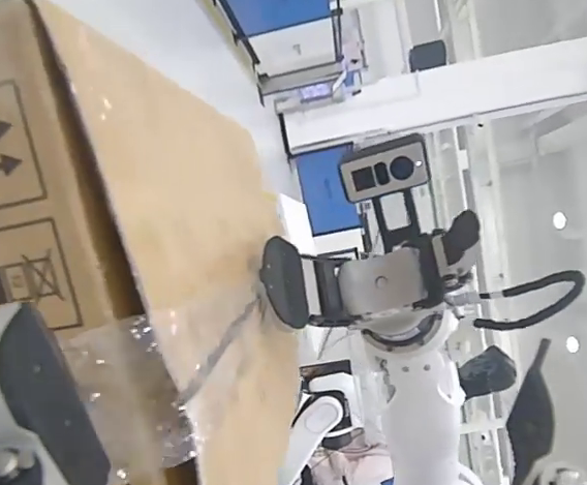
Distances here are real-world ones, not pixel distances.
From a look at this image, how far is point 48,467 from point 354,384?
2069 mm

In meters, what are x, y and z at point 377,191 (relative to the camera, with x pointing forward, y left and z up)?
(0.376, -0.063, 0.037)

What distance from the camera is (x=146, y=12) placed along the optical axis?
277.3 centimetres

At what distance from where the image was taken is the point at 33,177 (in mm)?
140

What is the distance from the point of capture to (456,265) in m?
0.295

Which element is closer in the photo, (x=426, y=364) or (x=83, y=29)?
(x=83, y=29)

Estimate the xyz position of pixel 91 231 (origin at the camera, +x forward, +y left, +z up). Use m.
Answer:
(0.143, 0.058, 0.003)

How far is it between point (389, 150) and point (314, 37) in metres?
5.371

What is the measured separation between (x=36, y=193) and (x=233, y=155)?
20.6 centimetres

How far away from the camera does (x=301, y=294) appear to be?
31.4 centimetres

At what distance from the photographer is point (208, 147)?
0.907 ft

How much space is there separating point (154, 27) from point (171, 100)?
2.936 m

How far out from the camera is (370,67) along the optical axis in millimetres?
6377

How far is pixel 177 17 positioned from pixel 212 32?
97.4 cm

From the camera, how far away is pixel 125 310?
5.85 inches

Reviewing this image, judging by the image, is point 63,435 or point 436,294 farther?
point 436,294

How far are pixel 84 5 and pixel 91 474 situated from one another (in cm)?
233.5

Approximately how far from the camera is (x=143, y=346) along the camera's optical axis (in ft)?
0.482

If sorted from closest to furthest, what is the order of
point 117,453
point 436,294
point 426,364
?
point 117,453 < point 436,294 < point 426,364

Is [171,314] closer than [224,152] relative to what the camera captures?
Yes

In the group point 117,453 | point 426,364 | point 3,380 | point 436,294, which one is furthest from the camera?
point 426,364

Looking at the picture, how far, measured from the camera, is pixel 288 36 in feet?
17.345

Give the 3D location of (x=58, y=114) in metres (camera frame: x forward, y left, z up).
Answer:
(0.139, 0.064, 0.035)
